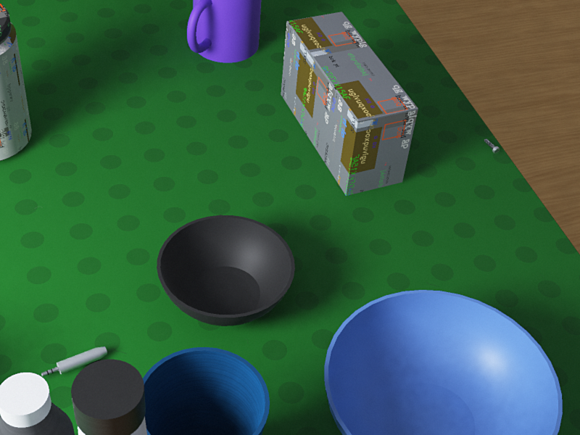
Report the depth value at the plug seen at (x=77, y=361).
75.1 centimeters
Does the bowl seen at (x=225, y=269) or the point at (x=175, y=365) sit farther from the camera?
The bowl seen at (x=225, y=269)
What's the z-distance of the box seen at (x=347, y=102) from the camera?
87.3 centimeters
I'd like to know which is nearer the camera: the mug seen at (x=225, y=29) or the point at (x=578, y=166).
The mug seen at (x=225, y=29)
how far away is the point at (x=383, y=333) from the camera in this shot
76.8 centimeters
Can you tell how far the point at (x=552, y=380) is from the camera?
71.3 centimeters
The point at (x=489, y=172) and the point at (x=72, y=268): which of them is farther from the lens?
The point at (x=489, y=172)
